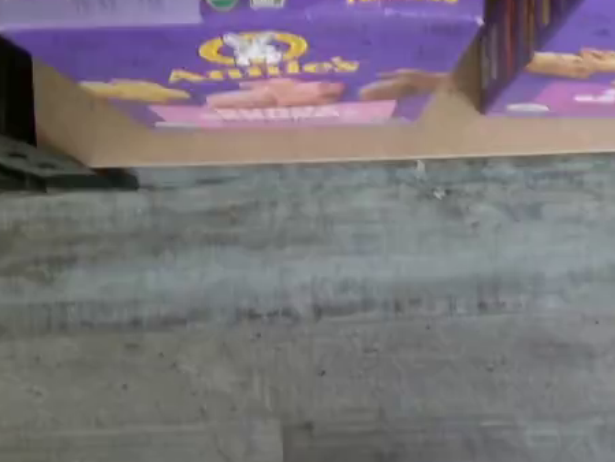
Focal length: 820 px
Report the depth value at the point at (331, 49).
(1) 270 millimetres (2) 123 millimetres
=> (1)
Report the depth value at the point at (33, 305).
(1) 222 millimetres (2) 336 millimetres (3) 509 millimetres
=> (3)
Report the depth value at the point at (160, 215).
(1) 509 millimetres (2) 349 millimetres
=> (1)
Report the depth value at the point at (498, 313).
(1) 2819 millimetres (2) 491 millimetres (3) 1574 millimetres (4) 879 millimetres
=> (2)
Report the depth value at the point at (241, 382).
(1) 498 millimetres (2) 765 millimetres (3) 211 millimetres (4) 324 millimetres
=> (1)
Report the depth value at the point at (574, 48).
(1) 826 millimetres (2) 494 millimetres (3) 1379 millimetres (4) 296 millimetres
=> (4)
